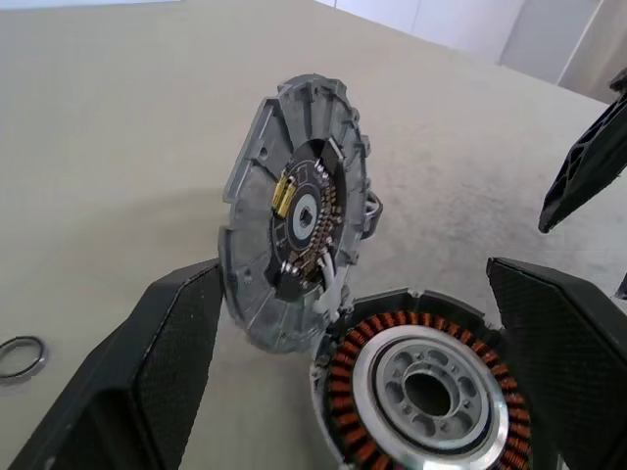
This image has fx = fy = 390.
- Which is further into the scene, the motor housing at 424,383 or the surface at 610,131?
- the surface at 610,131
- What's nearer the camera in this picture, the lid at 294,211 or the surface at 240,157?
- the surface at 240,157
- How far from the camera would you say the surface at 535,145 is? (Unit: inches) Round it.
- about 14 in
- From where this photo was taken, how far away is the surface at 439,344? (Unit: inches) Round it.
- about 5 in
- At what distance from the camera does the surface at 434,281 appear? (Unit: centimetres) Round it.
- about 20 cm
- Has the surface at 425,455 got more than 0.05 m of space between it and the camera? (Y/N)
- Y
